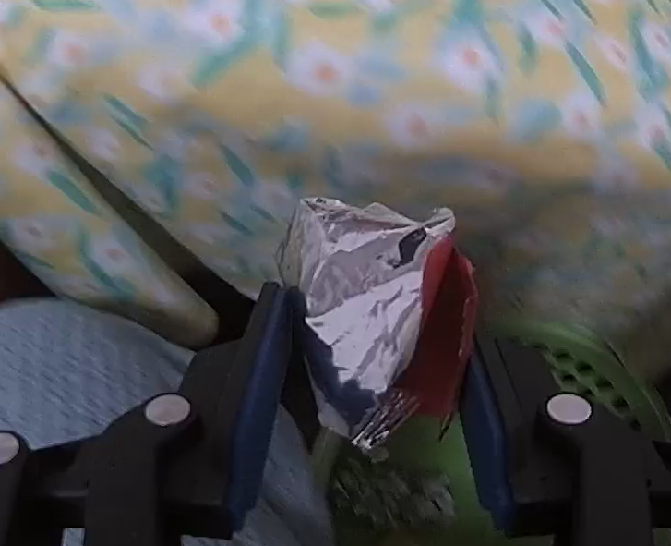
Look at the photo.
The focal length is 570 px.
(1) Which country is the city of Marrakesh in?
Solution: Morocco
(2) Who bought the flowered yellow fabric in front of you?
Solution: I can't tell from the photo who bought that fabric.
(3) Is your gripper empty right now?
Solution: No, it's holding something.
(4) Of point (271,527) and the crumpled foil wrapper located at (375,308), which sits deeper in the scene?
Solution: Point (271,527).
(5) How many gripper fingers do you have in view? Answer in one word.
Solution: Two
